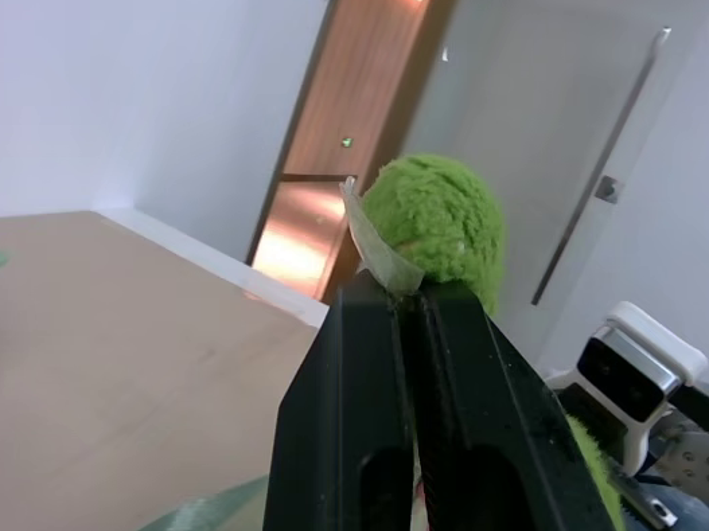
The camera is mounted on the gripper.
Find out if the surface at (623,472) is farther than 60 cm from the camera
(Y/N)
N.
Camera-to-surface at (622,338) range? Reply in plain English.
I'd say 26.4 cm.
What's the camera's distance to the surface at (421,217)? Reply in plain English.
That's 9.1 cm.
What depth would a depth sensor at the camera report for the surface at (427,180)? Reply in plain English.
About 9.5 cm from the camera.
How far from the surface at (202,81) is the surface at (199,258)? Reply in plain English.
32.4 cm or so.
